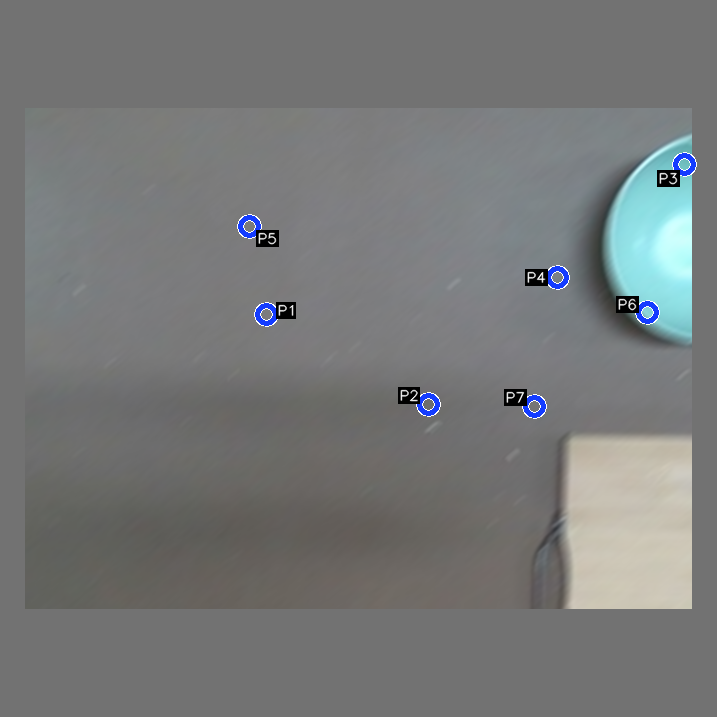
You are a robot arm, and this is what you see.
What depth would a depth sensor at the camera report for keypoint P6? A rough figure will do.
Looks like 54 cm.
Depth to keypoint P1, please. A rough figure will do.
I'd say 62 cm.
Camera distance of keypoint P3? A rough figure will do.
That's 54 cm.
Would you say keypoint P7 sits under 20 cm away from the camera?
nope
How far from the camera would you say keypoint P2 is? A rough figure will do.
Its depth is about 60 cm.
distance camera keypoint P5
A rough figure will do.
Depth: 61 cm.
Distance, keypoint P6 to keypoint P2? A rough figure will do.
About 17 cm apart.
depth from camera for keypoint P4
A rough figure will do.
Keypoint P4 sits about 58 cm away.
